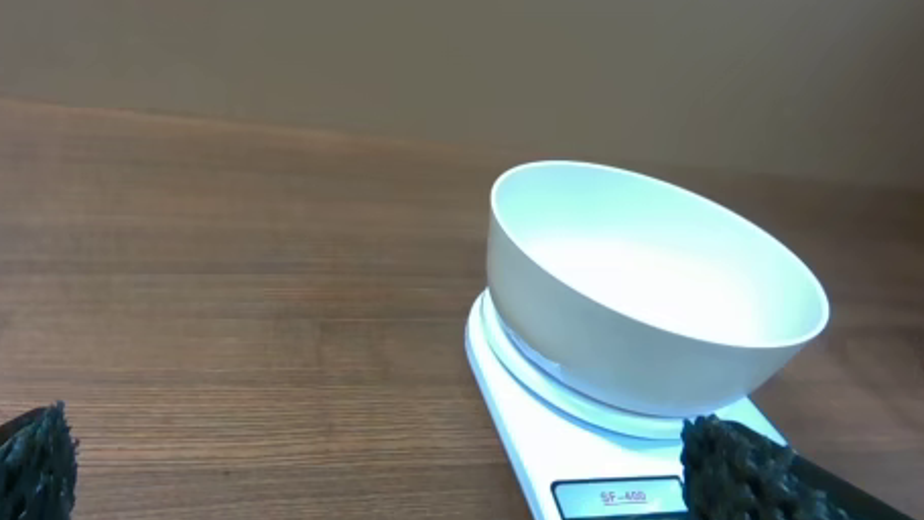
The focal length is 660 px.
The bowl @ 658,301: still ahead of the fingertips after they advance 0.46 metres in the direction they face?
no
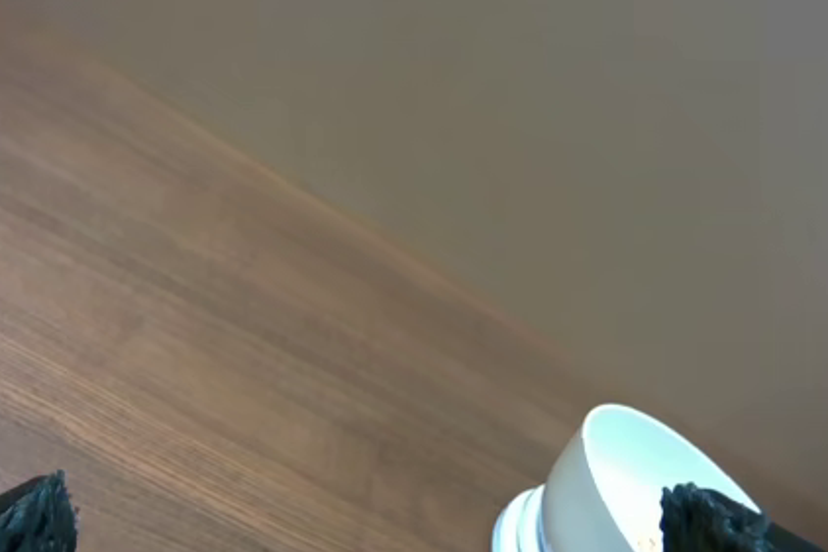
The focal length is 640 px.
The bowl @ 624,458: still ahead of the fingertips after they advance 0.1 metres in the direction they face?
yes
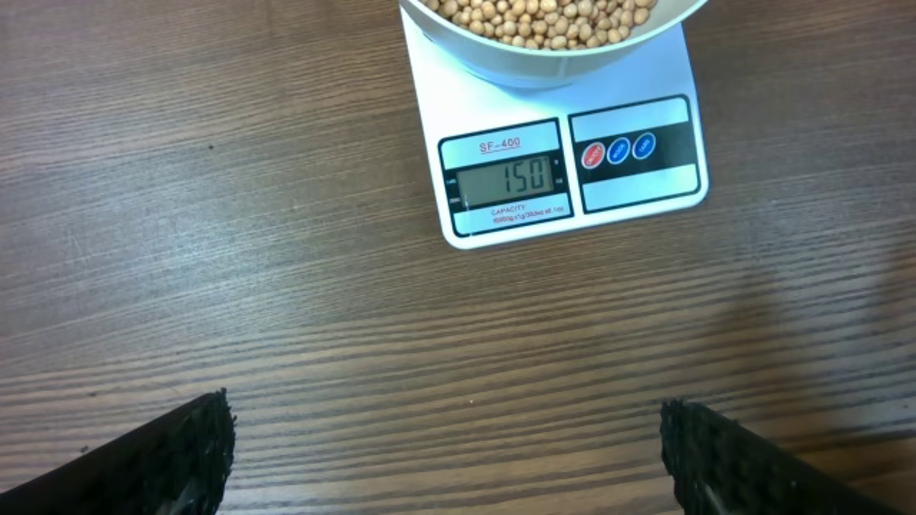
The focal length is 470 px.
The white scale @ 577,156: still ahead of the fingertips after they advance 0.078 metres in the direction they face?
yes
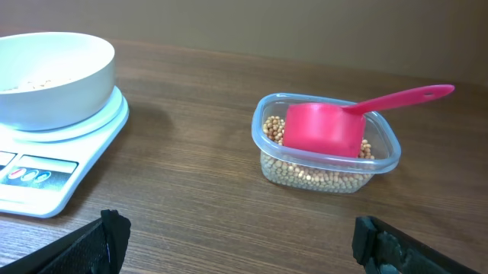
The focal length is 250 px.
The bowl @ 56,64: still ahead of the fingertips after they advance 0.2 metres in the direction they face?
yes
